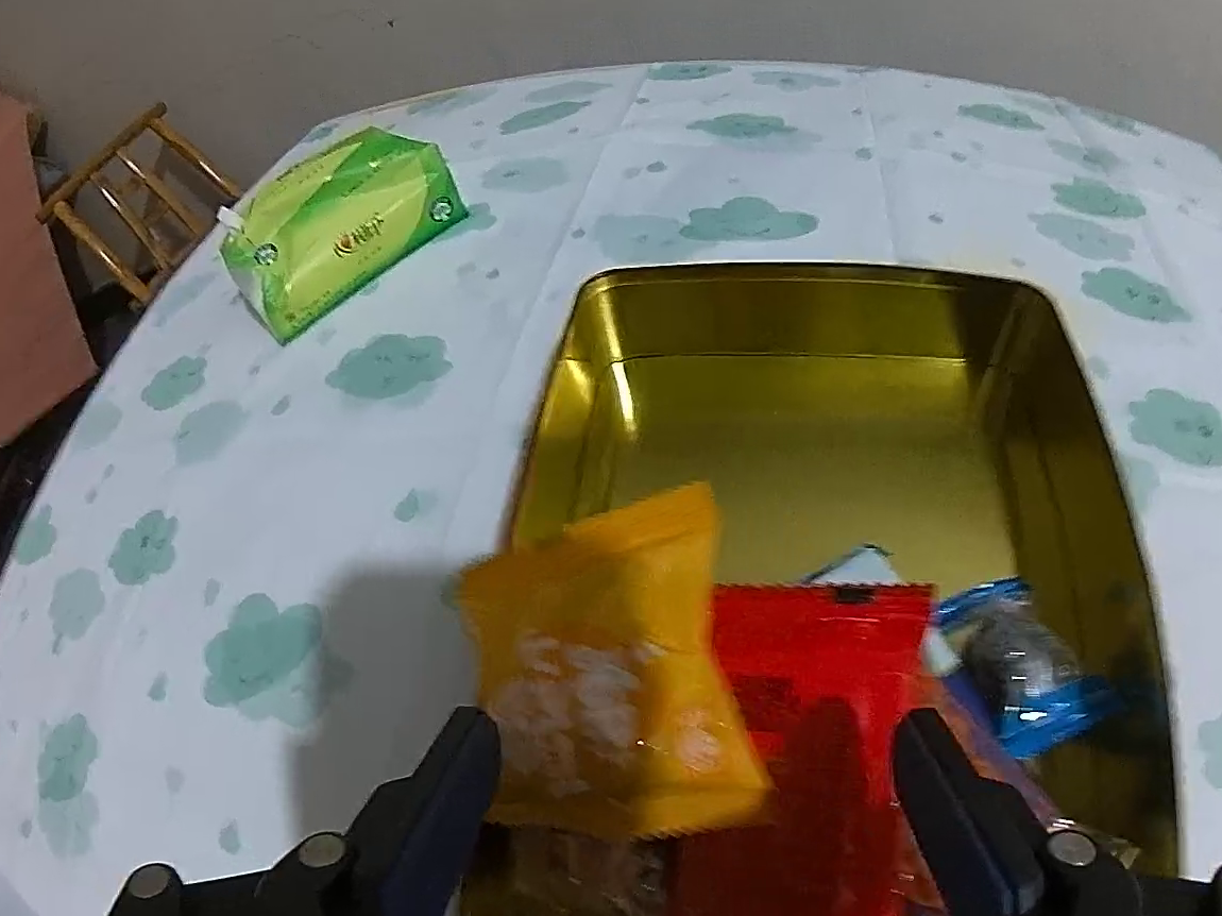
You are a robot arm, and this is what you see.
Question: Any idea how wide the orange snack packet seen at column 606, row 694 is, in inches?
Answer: 1.9 in

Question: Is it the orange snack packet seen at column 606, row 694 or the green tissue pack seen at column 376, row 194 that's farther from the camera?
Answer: the green tissue pack

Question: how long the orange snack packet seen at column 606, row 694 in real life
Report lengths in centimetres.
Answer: 7.4 cm

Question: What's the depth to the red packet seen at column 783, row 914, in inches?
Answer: 5.1 in

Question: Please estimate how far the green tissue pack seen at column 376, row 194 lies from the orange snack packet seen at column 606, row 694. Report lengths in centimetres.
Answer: 31.8 cm

